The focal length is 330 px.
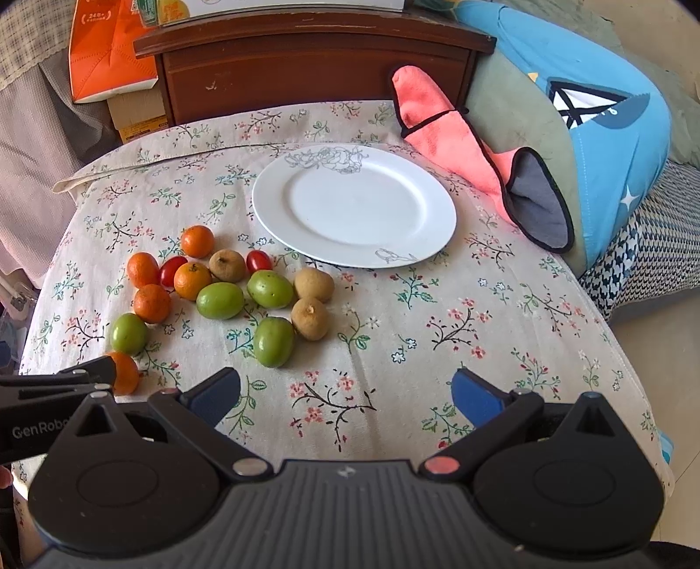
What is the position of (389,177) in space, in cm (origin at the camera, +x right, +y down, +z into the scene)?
(5.0, -13.5, 35.7)

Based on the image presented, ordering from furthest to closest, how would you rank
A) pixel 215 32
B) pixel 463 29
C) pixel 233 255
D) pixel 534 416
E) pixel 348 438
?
pixel 463 29 → pixel 215 32 → pixel 233 255 → pixel 348 438 → pixel 534 416

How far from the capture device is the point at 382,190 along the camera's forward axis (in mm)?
342

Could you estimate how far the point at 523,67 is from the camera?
0.973 ft

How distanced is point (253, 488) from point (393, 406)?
0.17 metres

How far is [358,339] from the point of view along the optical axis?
0.766 feet

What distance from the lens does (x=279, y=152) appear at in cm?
37.7

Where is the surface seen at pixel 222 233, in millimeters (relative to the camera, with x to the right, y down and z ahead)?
(-115, -58, 287)

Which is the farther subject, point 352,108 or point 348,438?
point 352,108

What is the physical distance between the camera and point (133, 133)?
0.47 m

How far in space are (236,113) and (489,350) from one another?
427 mm

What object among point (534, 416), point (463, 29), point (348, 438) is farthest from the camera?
point (463, 29)

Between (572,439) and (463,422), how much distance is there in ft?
0.54

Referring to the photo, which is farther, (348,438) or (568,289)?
(568,289)

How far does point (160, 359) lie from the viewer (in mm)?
213

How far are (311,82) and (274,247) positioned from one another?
0.27 m

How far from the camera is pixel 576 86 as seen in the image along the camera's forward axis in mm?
232

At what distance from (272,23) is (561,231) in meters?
0.42

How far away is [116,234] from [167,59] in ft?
0.78

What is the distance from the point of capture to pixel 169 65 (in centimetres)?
29.8

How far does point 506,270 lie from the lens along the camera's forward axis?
294mm

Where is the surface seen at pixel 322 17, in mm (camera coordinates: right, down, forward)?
(-28, -336, 287)

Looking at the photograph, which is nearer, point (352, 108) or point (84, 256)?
point (84, 256)
